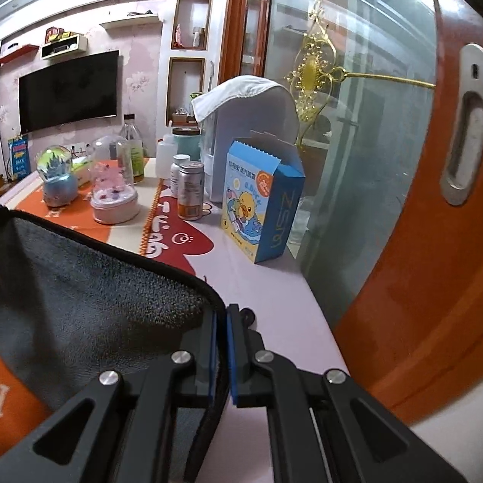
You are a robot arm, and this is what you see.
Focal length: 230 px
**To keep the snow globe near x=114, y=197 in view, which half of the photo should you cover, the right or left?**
Right

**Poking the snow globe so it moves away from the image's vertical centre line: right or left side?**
Right

